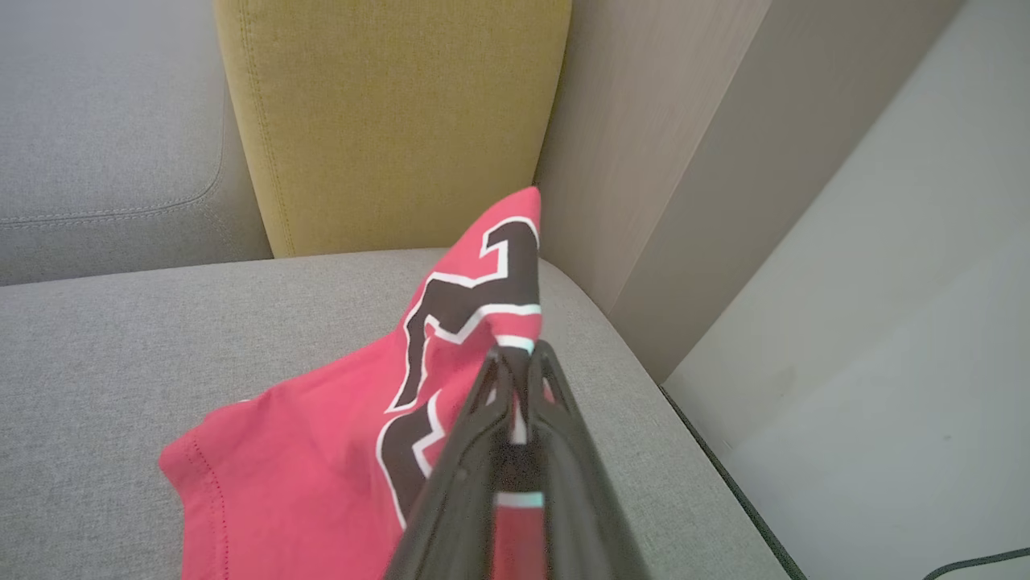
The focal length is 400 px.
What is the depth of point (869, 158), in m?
0.400
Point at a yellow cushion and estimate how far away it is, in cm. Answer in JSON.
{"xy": [391, 93], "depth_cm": 34.2}
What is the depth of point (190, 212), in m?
0.413
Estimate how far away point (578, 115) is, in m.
0.431
